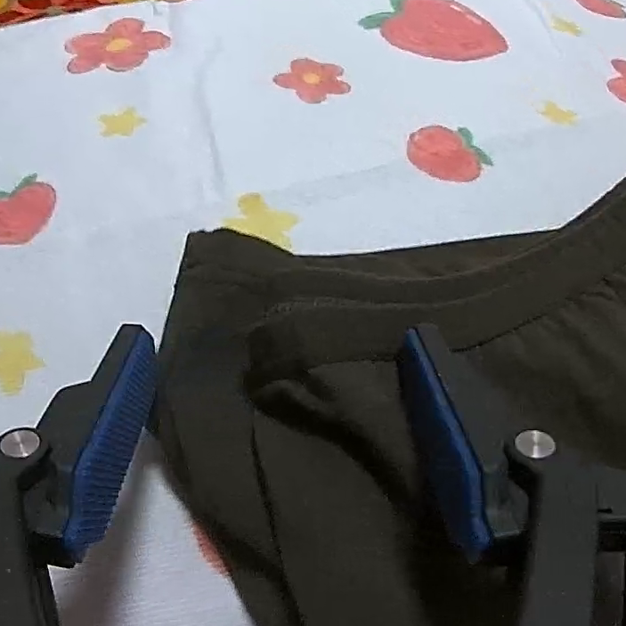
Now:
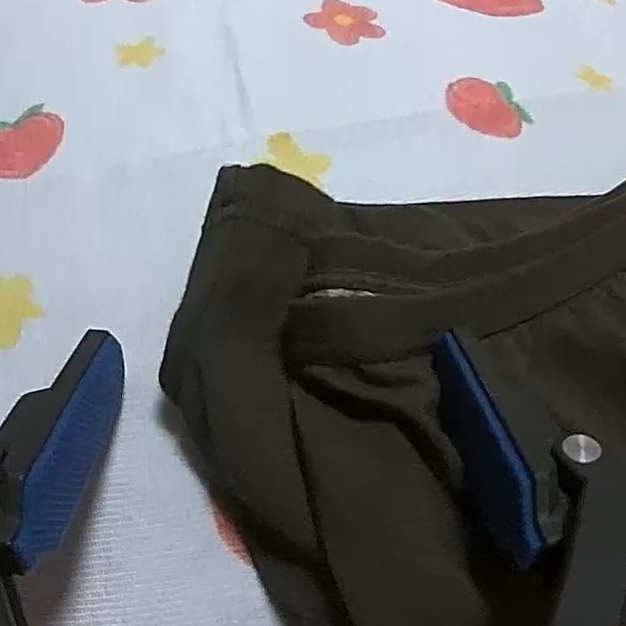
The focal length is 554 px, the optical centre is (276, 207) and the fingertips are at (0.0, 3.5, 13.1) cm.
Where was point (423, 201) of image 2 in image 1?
[380, 250]
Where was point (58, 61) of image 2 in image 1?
[47, 132]
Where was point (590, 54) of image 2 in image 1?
[554, 89]
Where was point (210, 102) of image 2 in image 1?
[186, 167]
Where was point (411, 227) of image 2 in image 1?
[367, 272]
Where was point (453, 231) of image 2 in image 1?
[407, 273]
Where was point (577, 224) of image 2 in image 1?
[527, 258]
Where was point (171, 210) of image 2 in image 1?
[149, 269]
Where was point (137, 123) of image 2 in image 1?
[120, 190]
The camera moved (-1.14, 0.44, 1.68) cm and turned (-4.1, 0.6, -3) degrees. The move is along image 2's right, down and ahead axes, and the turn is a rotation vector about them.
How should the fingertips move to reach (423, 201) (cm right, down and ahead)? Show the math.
In image 1: (380, 250)
Lens distortion: small
Without the rotation = (380, 250) rotated by (4.1, -0.6, 3) degrees = (372, 215)
Parallax in x = 372 − 423 = -51 px
Pixels from centre = 372 − 276 = 96 px
Depth = (focal length × move right − pixels from centre × move ahead) ÷ parallax = (554 × (-1.14) − 96 × 1.68) ÷ (-51) = (-631.56 − 161.28) ÷ (-51) = -792.84 ÷ (-51) = 15.5 cm
Right of the camera = (x − centre x) × depth ÷ focal length = (423 − 276) × 15.5 ÷ 554 = 4.1 cm
Down from the camera = (y − centre y) × depth ÷ focal length = (201 − 207) × 15.5 ÷ 554 = -0.2 cm
From the fingertips = (right, down, depth) − fingertips = (4.1, -0.2, 15.5) − (0.0, 3.5, 13.1) = (4.1, -3.7, 2.4) cm
If I closed now, would that point be between the fingertips? no
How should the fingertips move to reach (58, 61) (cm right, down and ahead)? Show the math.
In image 1: (47, 132)
Lens distortion: too large to triangulate
Depth ≈ 19.2 cm
Right of the camera ≈ -8.2 cm
Down from the camera ≈ -5.5 cm
From the fingertips = (right, down, depth) − fingertips = (-8.2, -5.5, 19.2) − (0.0, 3.5, 13.1) = (-8.2, -9.0, 6.1) cm
If I closed now, would that point be between the fingertips? no
